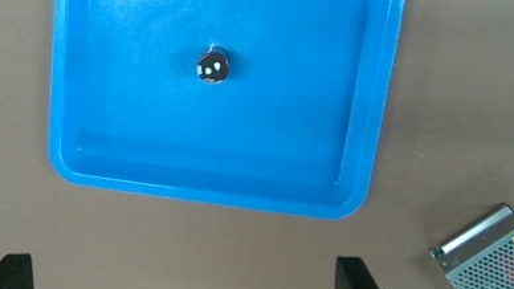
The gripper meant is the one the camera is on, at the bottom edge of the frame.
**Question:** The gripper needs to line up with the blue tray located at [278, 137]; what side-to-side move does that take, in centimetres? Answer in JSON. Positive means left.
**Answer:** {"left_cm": -7.6}

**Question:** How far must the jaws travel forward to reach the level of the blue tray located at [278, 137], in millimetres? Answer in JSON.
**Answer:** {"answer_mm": 384}

